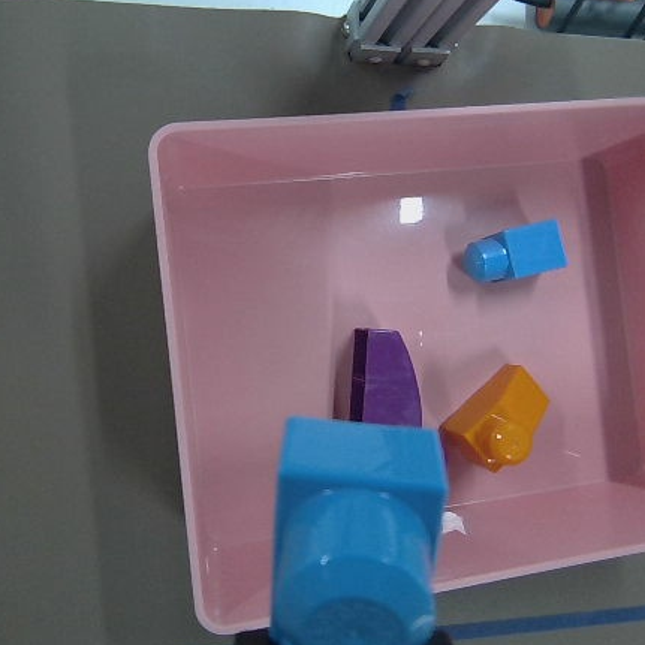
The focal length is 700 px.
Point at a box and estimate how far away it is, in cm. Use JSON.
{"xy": [309, 231], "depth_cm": 44.5}
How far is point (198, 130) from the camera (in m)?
0.336
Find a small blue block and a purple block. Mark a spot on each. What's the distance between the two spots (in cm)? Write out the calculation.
Small blue block: pixel (361, 493), depth ≈ 14.5 cm
Purple block: pixel (385, 392), depth ≈ 41.7 cm
Gap in the image plane ≈ 4.4 cm
Depth gap = 41.7 − 14.5 = 27.2 cm
Total distance = √(gap in the image plane² + depth gap²) = √(4.4² + 27.2²) = 27.6 cm
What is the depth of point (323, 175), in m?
0.446
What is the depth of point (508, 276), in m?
0.440
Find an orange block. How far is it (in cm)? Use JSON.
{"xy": [494, 425], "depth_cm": 41.1}
